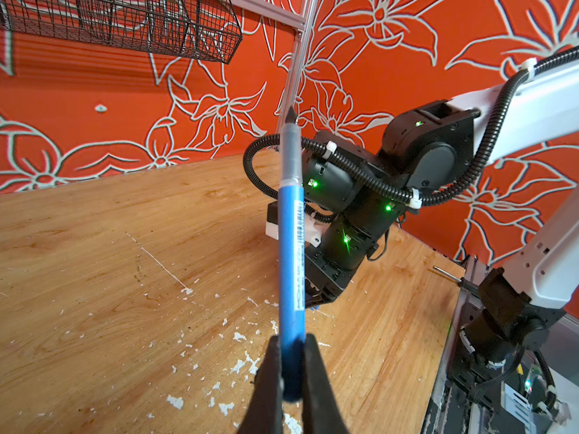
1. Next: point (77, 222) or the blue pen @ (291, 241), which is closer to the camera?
blue pen @ (291, 241)
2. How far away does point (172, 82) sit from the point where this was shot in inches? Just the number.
23.4
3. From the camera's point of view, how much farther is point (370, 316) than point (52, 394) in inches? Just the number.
6.7
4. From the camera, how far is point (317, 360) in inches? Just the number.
3.1
